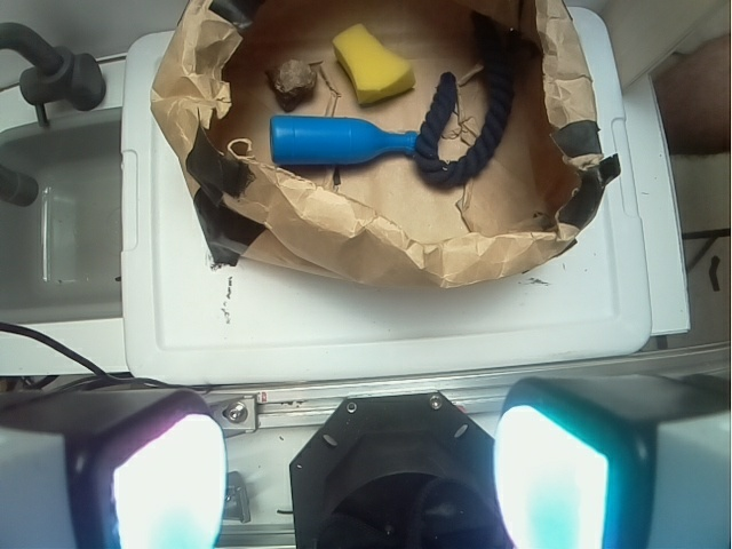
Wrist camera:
<question>Has the counter @ column 402, row 310 got more than 60 centimetres of space between it and the camera? Yes or no?</question>
<answer>no</answer>
<question>Please report the distance between the lens and the surface at column 519, row 283. Measure in centimeters.</question>
<answer>28.5 centimetres</answer>
<question>Tell me how far into the scene the surface at column 549, row 170 sits, measured from the camera. Measure in centimeters.</question>
<answer>26.5 centimetres</answer>
<question>Find the real distance, not the image one, between the surface at column 453, row 199 and the counter @ column 402, row 310. Measure in centimeters.</question>
<answer>9.4 centimetres</answer>
